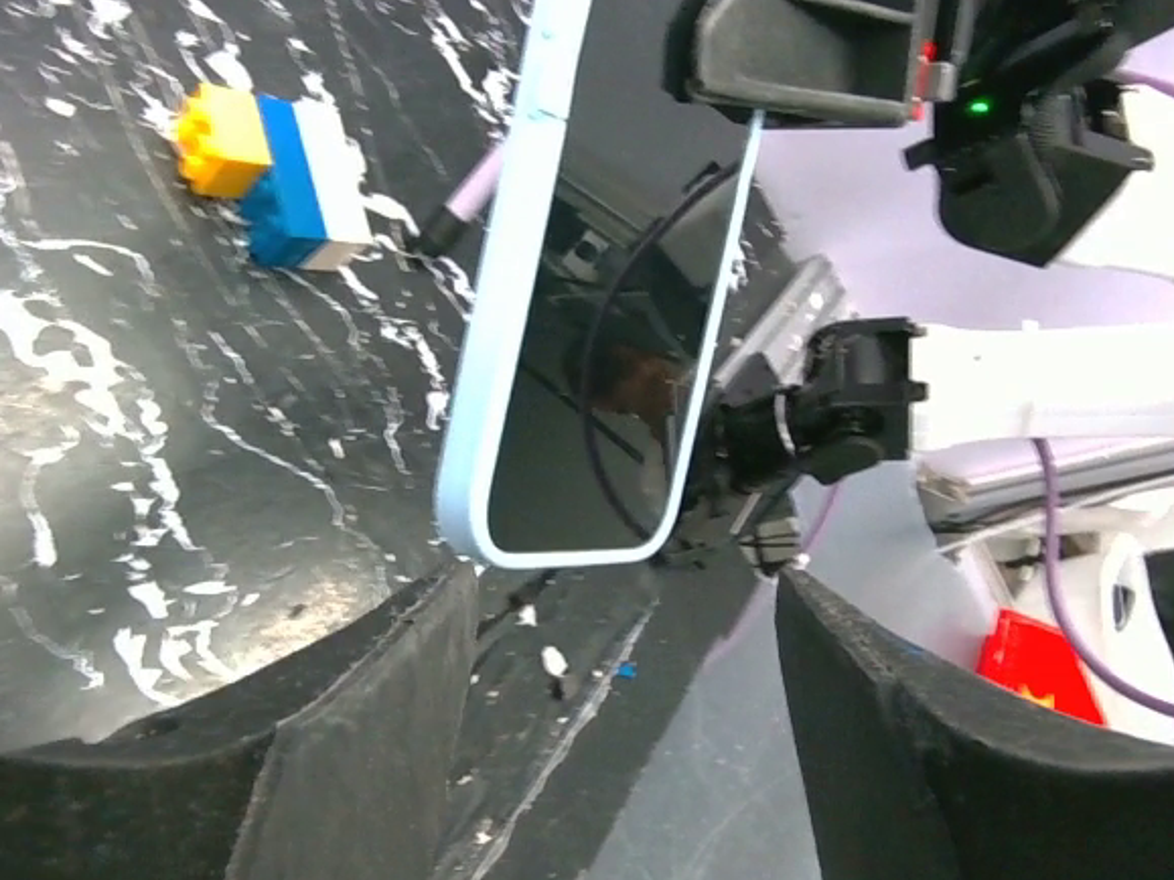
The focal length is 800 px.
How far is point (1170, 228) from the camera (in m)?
0.33
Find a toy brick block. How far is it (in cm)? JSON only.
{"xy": [224, 144], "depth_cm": 31.7}
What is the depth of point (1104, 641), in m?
0.99
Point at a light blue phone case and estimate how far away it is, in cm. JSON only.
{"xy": [552, 53], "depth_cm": 13.3}
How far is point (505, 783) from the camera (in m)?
0.38
